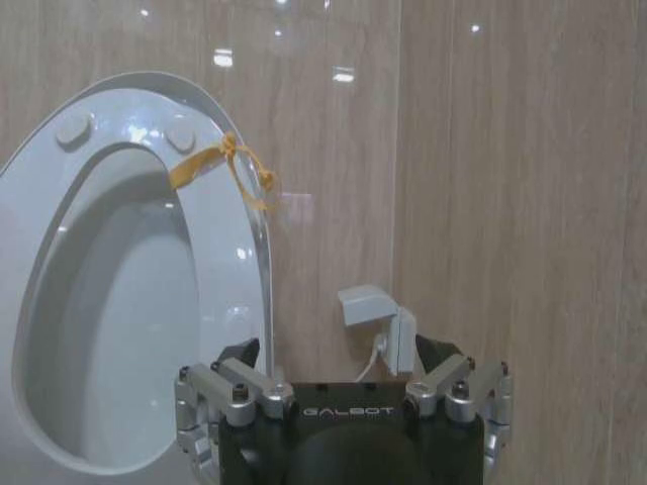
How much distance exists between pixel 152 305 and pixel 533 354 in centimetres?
50.2

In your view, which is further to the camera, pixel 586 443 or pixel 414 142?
pixel 414 142

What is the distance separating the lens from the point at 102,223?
0.457 metres

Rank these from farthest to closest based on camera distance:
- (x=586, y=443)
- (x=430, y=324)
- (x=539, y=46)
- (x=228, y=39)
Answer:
(x=228, y=39)
(x=430, y=324)
(x=539, y=46)
(x=586, y=443)

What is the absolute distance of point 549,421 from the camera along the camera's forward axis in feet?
1.097

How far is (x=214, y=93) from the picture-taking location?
29.39 inches

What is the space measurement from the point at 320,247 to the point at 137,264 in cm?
40.0

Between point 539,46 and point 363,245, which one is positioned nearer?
point 539,46

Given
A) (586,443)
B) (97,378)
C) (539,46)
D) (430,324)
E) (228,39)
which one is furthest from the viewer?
(228,39)

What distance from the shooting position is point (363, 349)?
30.65 inches

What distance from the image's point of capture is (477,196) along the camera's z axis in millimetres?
475

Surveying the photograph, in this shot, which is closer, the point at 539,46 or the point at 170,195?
the point at 539,46

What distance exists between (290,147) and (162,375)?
0.467m

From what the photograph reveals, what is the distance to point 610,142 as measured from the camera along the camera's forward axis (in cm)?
28.6

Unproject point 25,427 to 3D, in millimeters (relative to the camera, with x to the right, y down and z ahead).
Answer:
(-343, 156, 365)

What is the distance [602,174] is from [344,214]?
0.539 m

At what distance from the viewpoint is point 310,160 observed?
78.2 centimetres

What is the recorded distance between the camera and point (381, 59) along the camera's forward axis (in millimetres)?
804

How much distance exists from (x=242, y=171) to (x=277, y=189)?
33.3 cm

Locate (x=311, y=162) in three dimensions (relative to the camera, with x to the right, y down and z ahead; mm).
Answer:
(-38, -151, 782)

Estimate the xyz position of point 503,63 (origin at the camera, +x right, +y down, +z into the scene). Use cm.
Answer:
(23.3, -18.2, 43.0)

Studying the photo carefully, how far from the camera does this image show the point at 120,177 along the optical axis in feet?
1.480

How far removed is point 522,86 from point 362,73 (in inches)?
18.28
